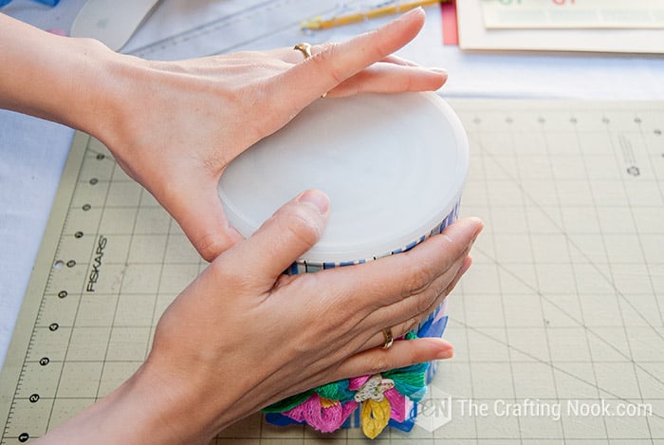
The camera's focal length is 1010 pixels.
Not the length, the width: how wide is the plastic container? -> 11.9 cm.
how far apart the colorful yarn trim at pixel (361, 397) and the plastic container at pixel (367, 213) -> 11.5 cm.
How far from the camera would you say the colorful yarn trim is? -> 54.6 cm.
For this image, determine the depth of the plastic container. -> 48.8 cm.
